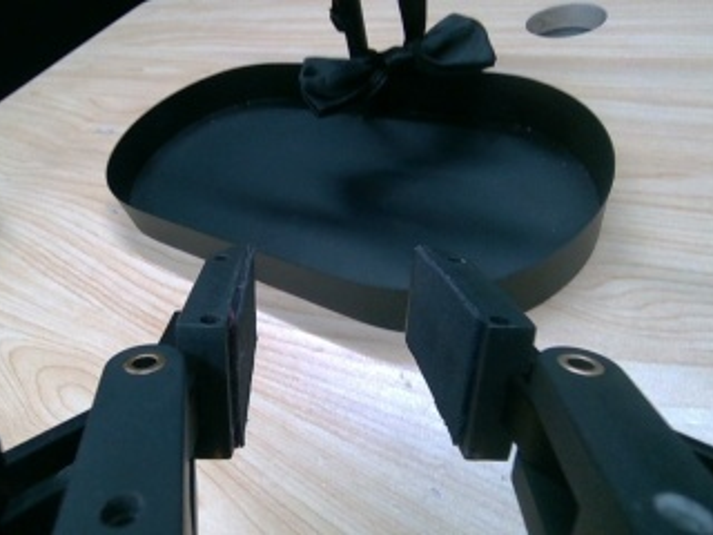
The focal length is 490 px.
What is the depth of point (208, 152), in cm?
34.8
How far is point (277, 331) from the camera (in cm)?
22.6
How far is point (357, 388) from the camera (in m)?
0.20
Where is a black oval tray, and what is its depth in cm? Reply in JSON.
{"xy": [462, 170], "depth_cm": 25.8}
